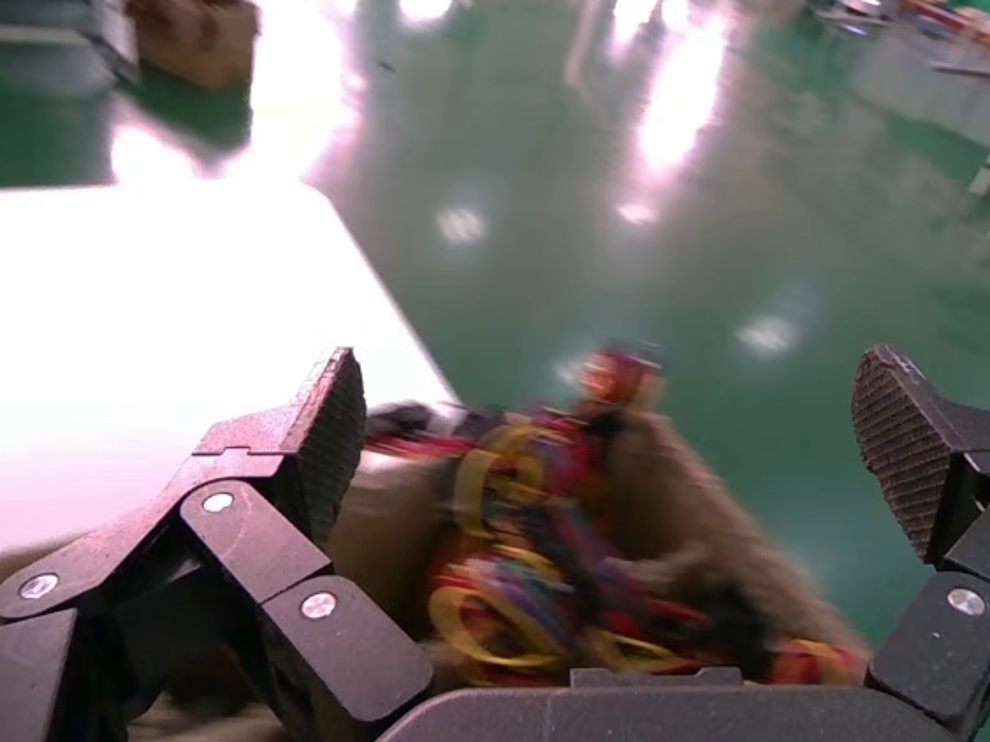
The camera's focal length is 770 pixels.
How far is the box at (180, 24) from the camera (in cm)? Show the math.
Real span ≈ 47.0 cm
Edge pixels: (126, 2), (252, 54)
Span in the image = sqrt((252 - 126)^2 + (54 - 2)^2) = 136 px
Depth = focal length * real span / span in the image = 770 * 47.0 / 136 = 266.1 cm
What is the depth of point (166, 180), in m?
2.285
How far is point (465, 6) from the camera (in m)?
4.447
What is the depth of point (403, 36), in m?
3.793
